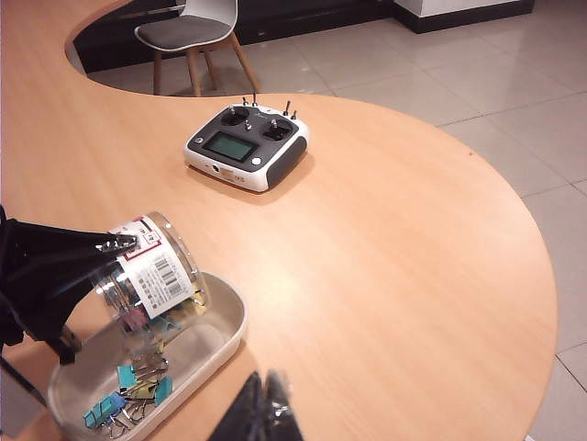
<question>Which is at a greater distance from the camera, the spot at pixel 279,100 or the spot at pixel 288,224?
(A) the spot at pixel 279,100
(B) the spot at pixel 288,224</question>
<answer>A</answer>
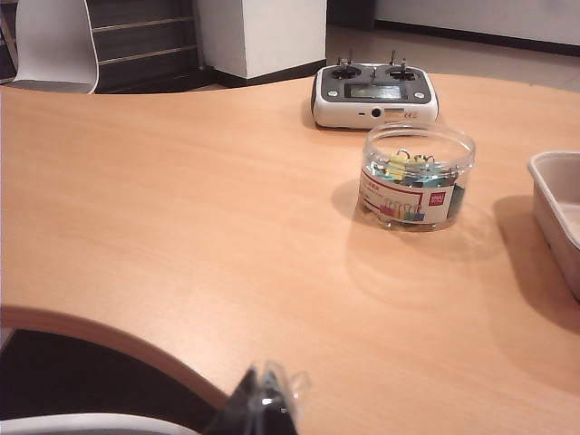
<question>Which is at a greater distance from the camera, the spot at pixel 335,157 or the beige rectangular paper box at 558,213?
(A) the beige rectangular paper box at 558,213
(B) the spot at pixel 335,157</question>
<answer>B</answer>
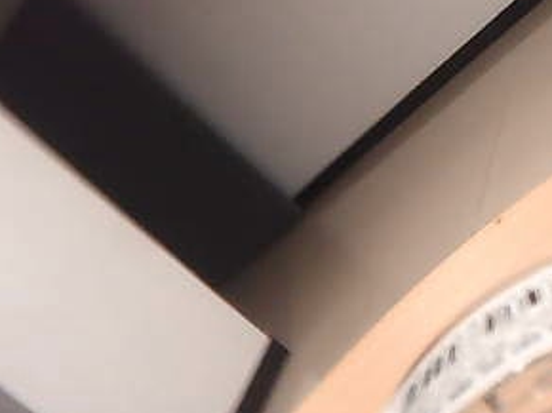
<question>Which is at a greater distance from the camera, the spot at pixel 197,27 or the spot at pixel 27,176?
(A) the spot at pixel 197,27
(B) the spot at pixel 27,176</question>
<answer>A</answer>
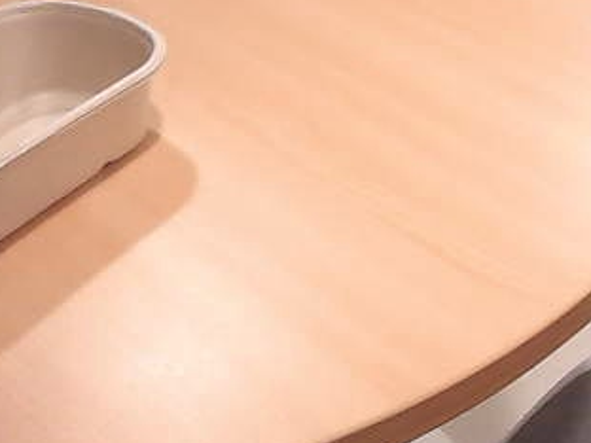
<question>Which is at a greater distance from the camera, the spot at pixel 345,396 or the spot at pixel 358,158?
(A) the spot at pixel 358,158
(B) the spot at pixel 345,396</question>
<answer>A</answer>
